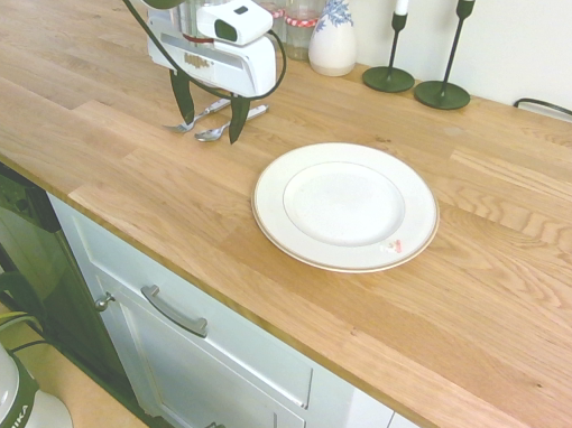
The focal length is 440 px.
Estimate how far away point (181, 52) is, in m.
0.60
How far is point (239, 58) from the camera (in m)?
0.55
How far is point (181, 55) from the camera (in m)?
0.60
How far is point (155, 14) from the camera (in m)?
0.59
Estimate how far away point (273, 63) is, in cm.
56.2
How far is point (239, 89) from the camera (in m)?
0.58
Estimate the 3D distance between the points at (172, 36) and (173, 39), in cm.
0.5
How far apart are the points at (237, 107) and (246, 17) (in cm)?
13.0
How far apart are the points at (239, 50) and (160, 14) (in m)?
0.14
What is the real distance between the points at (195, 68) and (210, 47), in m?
0.04
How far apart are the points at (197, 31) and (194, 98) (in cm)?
15.7
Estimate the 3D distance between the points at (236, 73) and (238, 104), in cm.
5.2
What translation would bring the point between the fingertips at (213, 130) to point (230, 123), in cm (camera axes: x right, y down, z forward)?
3.0, -0.7, -4.7
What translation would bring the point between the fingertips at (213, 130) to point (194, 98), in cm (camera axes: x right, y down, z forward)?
-2.9, -5.0, -0.4
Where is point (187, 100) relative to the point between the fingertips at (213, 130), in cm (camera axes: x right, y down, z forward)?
-3.7, -4.5, -1.6
